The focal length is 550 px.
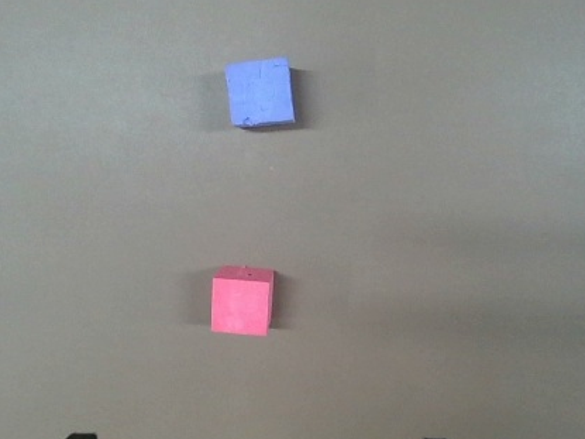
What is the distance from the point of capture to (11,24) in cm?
60.3

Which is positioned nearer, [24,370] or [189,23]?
[189,23]

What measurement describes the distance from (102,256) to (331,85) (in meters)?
0.323

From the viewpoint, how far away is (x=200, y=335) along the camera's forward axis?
639 mm

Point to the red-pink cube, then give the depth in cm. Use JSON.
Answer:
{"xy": [243, 304], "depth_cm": 57.1}

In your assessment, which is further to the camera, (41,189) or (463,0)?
(41,189)

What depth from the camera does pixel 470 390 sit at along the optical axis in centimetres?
63.4

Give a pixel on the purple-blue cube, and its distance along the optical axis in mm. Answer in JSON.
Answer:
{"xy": [262, 96], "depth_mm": 545}

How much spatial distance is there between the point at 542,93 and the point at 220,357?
464 millimetres

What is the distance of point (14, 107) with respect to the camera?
0.614 m

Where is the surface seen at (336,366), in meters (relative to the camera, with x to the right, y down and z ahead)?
(0.052, 0.174, 0.636)

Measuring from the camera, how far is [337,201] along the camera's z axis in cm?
61.3

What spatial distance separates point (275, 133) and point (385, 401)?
0.339 metres

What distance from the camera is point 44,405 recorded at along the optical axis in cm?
65.8

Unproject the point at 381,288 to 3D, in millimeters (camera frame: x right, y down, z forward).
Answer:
(102, 80, 623)

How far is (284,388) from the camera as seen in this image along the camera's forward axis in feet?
2.109

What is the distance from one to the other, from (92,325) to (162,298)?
93 mm

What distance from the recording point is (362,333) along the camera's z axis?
24.82 inches
